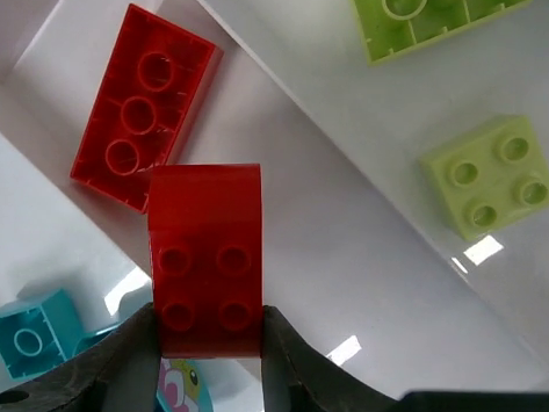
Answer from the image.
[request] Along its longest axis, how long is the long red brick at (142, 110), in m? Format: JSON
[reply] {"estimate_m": 0.063}
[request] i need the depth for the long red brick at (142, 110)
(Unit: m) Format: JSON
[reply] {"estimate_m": 0.161}
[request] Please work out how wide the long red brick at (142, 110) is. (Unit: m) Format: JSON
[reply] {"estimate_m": 0.033}
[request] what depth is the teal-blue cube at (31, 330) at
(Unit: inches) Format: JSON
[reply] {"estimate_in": 7.6}
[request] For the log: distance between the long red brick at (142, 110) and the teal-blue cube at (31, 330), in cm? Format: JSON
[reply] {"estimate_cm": 10.4}
